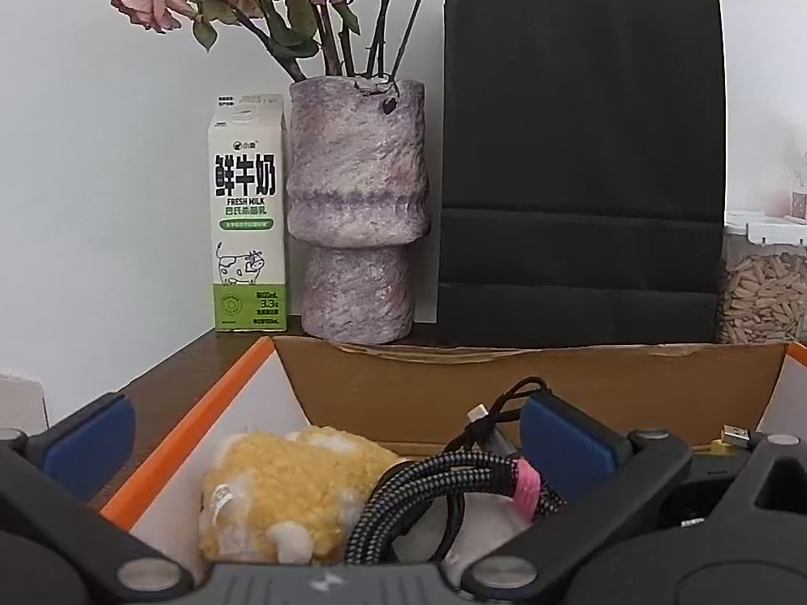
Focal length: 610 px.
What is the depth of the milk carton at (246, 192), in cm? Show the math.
Actual size: about 23.6 cm
Opposite edges: (245, 95), (249, 330)
Apparent size = sqrt((249 - 245)^2 + (330 - 95)^2) = 235 px
Depth = focal length * actual size / apparent size = 610 * 23.6 / 235 = 61.3 cm
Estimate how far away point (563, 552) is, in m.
0.062
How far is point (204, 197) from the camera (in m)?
0.706
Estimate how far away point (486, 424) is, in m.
0.225
